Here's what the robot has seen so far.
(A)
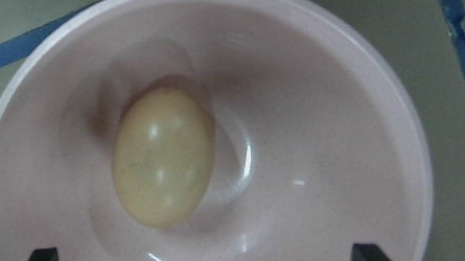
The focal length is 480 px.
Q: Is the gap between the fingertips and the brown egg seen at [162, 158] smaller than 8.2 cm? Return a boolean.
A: True
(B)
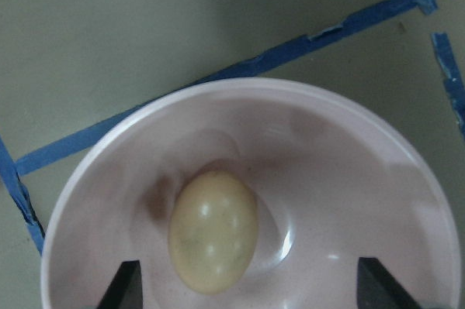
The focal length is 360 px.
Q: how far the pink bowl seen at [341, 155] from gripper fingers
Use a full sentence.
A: The pink bowl seen at [341, 155] is located 7.0 cm from the end effector's fingertips.
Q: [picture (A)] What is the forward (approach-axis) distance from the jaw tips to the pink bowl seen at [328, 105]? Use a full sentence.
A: The approach depth from the fingertips to the pink bowl seen at [328, 105] is about 4.3 cm.
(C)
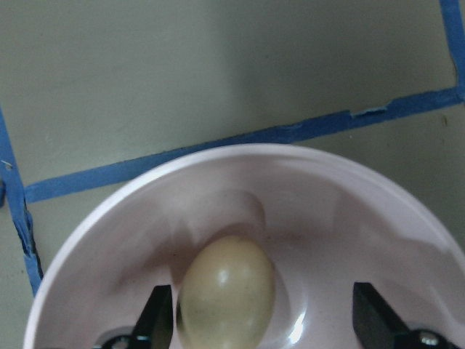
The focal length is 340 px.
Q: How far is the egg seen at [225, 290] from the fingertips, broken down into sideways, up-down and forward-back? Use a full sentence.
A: Using the gripper's own axes, the move from the fingertips to the egg seen at [225, 290] is 1.6 cm to the left, 1.2 cm up and 2.0 cm back.
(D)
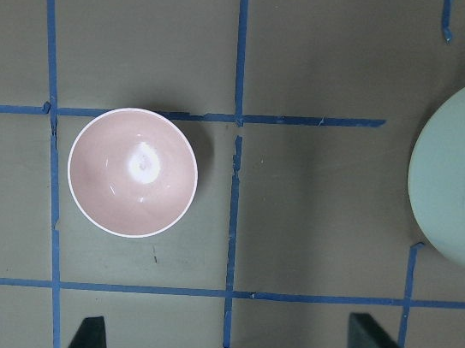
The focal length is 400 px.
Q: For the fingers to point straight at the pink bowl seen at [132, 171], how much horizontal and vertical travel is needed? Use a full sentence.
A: The alignment correction needed for the pink bowl seen at [132, 171] in the gripper frame is 9.1 cm to the left and 3.5 cm up.
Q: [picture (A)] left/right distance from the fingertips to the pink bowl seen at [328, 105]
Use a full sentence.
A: Relative to the jaws, the side-to-side position of the pink bowl seen at [328, 105] is 5.5 cm to the right.
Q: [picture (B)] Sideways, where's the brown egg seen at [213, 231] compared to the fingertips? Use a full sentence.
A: Compared with the fingertips, the brown egg seen at [213, 231] sits off to the side by 1.5 cm to the left.
